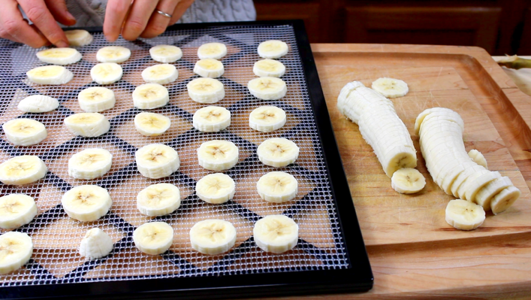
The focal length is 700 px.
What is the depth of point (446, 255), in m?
0.434
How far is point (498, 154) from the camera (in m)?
0.505
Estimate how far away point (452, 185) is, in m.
0.464
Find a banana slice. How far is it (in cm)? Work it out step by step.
Location: (86, 202)
Edge pixels: (61, 204), (112, 201)
Size in pixels = √((112 − 61)² + (204 − 201)²) = 51 px
Real size ≈ 3.3 cm
Depth = focal length × real size ÷ size in pixels = 700 × 3.3 ÷ 51 = 45.3 cm
